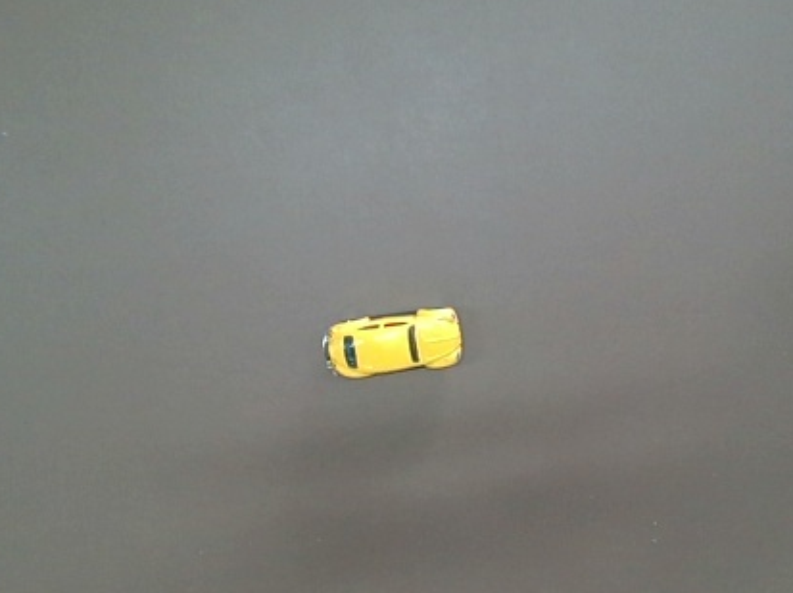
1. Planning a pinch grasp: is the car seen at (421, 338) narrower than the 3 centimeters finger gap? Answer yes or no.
no
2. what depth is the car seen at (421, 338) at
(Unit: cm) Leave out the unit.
58.4
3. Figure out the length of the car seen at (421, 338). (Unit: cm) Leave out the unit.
10.6
